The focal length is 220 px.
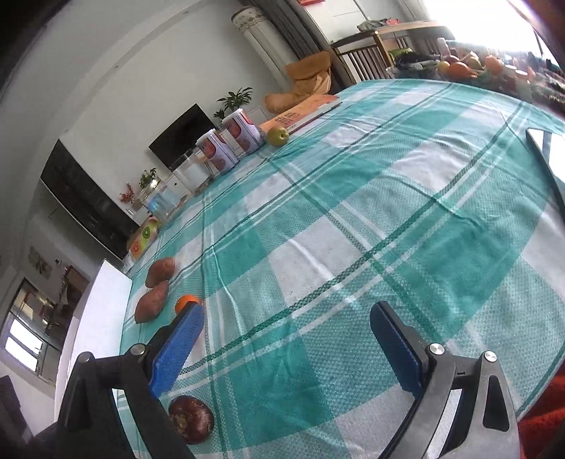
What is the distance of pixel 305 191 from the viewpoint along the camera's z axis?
11.00 inches

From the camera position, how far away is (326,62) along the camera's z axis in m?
1.565

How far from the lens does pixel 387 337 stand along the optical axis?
86 mm

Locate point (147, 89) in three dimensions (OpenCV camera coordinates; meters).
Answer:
(-1.843, -2.049, 1.901)

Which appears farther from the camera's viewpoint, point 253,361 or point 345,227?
point 345,227

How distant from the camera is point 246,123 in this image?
487mm

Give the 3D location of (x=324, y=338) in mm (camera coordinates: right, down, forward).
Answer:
(28, 68, 144)

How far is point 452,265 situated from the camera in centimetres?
12.0

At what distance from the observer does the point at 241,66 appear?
2106 millimetres

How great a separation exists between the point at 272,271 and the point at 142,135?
313.8 centimetres

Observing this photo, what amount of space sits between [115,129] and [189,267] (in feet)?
10.497

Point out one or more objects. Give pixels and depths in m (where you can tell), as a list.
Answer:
- dark purple fruit [191,418]: 0.121 m
- orange [183,303]

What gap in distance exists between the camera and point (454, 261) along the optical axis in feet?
0.397

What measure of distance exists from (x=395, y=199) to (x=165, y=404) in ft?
1.088

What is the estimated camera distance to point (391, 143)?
24.8cm

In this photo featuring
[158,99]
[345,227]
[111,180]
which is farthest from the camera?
[111,180]

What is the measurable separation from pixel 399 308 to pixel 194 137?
301.2cm

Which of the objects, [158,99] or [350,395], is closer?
[350,395]
